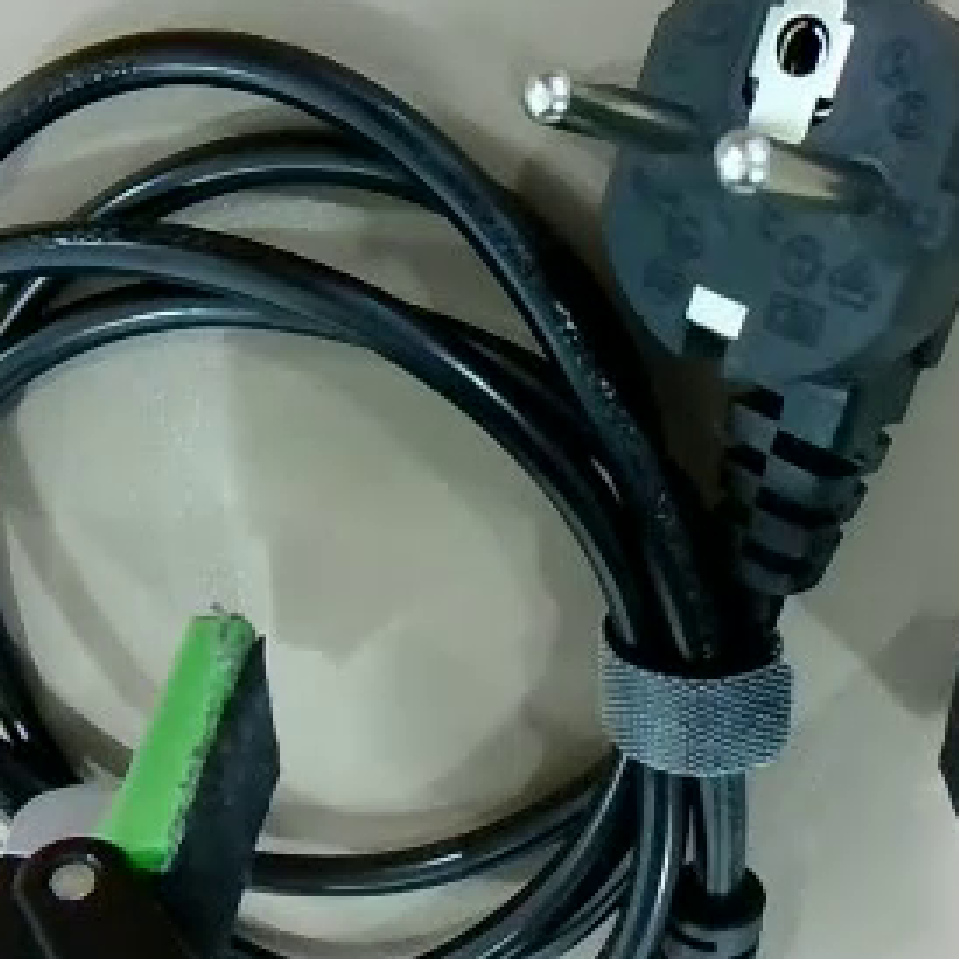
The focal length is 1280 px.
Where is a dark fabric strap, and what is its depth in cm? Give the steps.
Pixel: (694, 712)
Edges: (604, 709), (792, 720)
Apparent size = √((792 - 604)² + (720 - 709)²) = 188 px
Physical size ≈ 2.0 cm
Distance from the camera = focal length · physical size / apparent size = 1280 · 2.0 / 188 = 13.6 cm
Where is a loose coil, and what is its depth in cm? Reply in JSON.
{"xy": [642, 509], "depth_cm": 13.1}
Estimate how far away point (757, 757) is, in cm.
13.2
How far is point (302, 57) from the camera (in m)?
0.125
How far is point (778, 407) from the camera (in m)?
0.124
